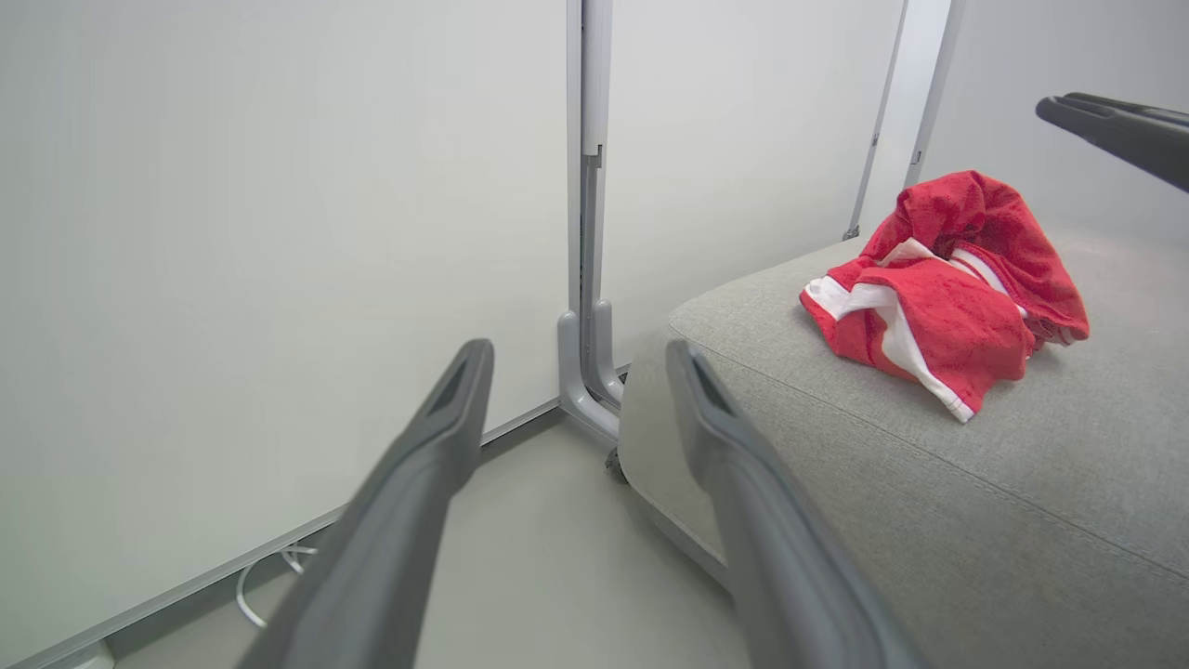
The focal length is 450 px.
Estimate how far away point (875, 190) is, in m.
1.214
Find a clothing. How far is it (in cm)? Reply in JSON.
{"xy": [938, 288], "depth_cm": 35.0}
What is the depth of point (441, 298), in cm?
60.3
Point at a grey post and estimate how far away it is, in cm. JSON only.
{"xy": [585, 233], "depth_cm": 74.9}
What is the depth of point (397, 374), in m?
0.597
